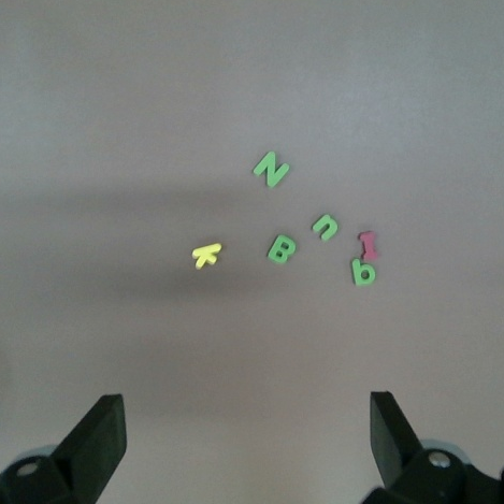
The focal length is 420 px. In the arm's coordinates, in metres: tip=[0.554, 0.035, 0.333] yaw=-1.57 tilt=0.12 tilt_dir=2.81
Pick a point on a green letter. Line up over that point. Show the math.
Green letter: at (282, 248)
Spot straight below the gripper: (275, 235)
Gap right in the picture ≈ 0.008 m
Gap up in the picture ≈ -0.016 m
Picture right, in the arm's axes = (cos(yaw), sin(yaw)) = (cos(-1.57), sin(-1.57)) = (0.001, -1.000)
Picture up, in the arm's axes = (-sin(yaw), cos(yaw)) = (1.000, 0.001)
Move = gap right × picture right + gap up × picture up = 0.008 × (0.001, -1.000) + (-0.016) × (1.000, 0.001) = (-0.016, -0.008) m
Target = tip + move = (0.554, 0.035) + (-0.016, -0.008) = (0.538, 0.027) m
Distance to move = √((-0.016)² + (-0.008)²) = 0.018 m
Lined up before moving (within 0.02 m)? 0.018 < 0.02, so yes
